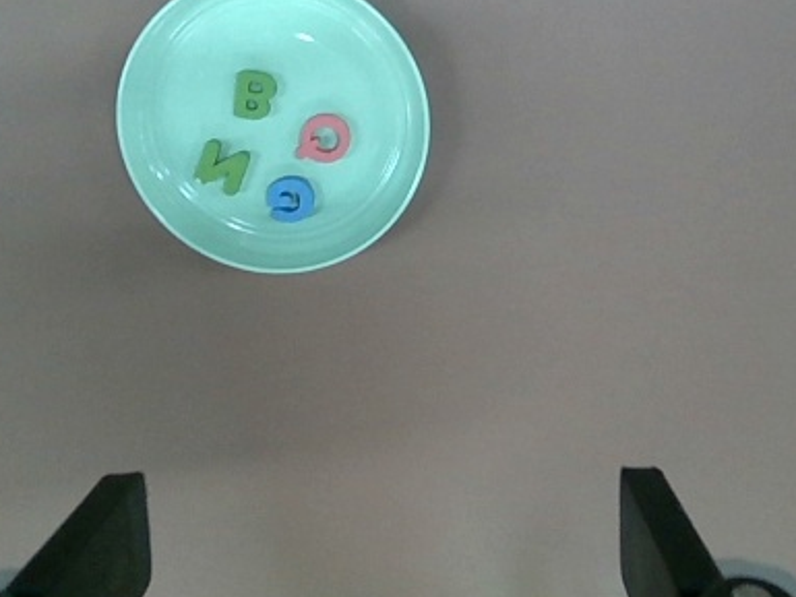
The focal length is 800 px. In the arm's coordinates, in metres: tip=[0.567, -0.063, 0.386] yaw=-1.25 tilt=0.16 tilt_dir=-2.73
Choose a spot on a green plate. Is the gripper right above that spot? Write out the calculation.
Green plate: pixel (273, 98)
Where the gripper would land: (405, 126)
Gap right in the image: about -0.086 m
Gap up in the image: about 0.019 m
Image right, in the arm's axes = (cos(yaw), sin(yaw)) = (cos(-1.25), sin(-1.25)) = (0.315, -0.949)
Image up, in the arm's axes = (-sin(yaw), cos(yaw)) = (0.949, 0.315)
Move = gap right * image right + gap up * image up = -0.086 * (0.315, -0.949) + 0.019 * (0.949, 0.315) = (-0.009, 0.088) m
Target = tip + move = (0.567, -0.063) + (-0.009, 0.088) = (0.558, 0.025) m
Length of the move = sqrt((-0.009)^2 + 0.088^2) = 0.088 m
Lined up (within 0.02 m)? 0.088 >= 0.02, so no
